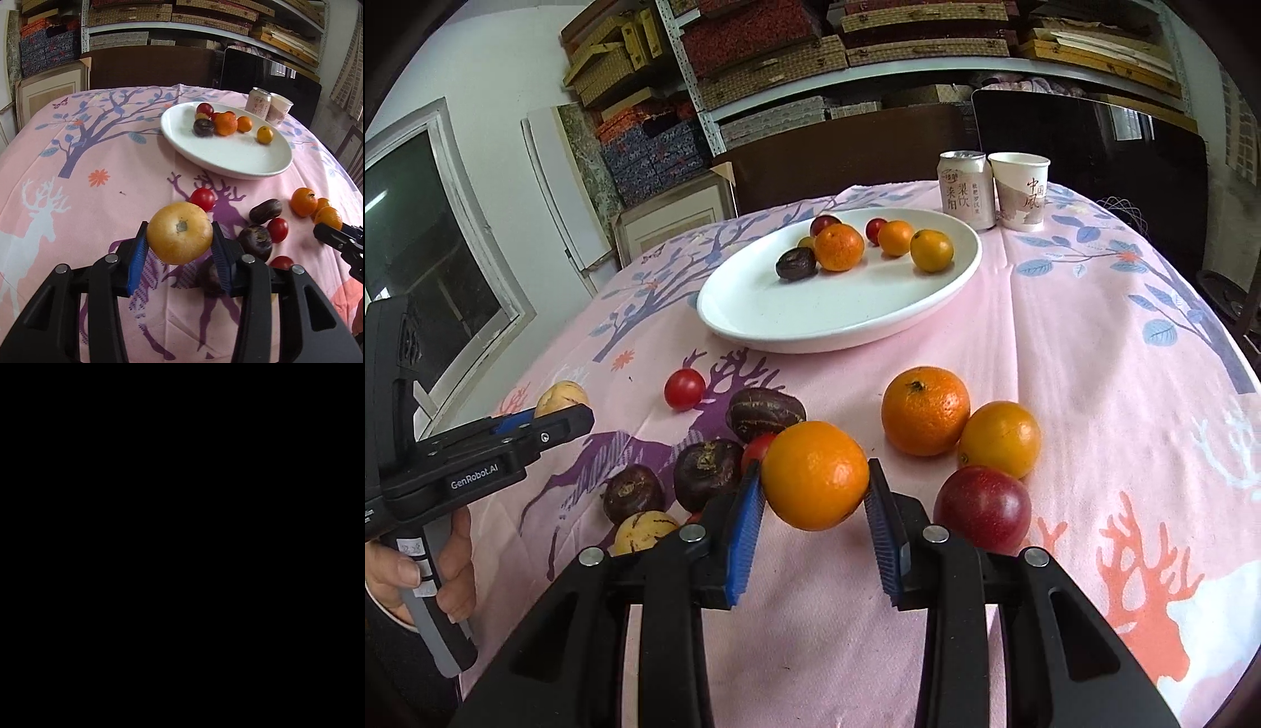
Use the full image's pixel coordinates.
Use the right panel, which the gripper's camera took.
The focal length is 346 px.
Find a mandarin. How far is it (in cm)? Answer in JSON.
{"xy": [926, 410], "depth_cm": 14.7}
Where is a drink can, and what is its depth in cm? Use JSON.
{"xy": [965, 189], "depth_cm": 30.3}
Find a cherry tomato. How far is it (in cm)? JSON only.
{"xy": [685, 390], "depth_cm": 22.8}
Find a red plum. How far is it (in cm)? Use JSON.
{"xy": [982, 508], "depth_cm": 10.4}
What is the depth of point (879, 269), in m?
0.305
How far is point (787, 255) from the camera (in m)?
0.330
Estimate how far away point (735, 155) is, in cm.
103.8
